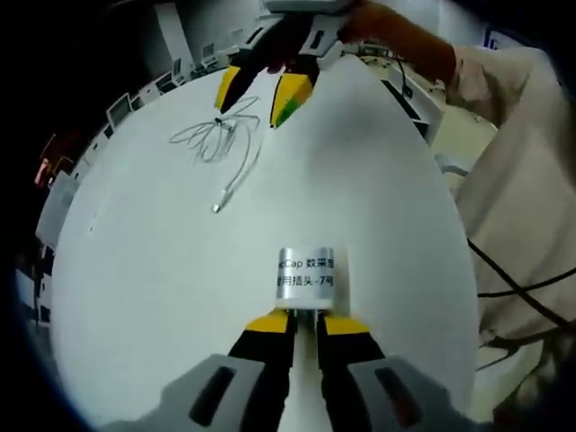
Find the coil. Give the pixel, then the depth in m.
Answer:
[220, 122], 0.222 m

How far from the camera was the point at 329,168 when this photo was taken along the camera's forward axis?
0.192 meters

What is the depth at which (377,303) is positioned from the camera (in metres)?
0.126

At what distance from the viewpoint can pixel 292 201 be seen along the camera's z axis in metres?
0.177

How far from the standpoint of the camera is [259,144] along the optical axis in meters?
0.224

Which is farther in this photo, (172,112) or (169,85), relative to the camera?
(169,85)

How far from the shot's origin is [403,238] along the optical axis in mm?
147

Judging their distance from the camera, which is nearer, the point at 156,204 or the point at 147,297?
the point at 147,297

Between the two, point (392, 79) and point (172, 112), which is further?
point (392, 79)

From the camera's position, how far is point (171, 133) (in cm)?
29.6

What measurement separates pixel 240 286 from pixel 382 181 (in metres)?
0.166

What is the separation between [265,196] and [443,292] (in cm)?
18.8

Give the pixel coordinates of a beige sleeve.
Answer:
(522, 180)

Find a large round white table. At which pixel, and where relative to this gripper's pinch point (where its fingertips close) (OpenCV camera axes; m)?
[360, 198], offset (0.057, -0.073, 0.047)

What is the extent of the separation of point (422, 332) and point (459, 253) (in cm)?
8.3

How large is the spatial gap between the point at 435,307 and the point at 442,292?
0.047ft

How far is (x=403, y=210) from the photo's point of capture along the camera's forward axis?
0.525 ft

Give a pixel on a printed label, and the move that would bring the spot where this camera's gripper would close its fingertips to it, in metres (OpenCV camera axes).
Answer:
(306, 277), offset (0.005, -0.017, -0.014)

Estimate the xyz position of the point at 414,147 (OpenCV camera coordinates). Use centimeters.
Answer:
(14.4, -9.7, 19.9)

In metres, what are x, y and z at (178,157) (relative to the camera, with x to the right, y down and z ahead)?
(-0.198, -0.105, 0.244)

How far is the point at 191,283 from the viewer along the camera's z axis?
148 mm
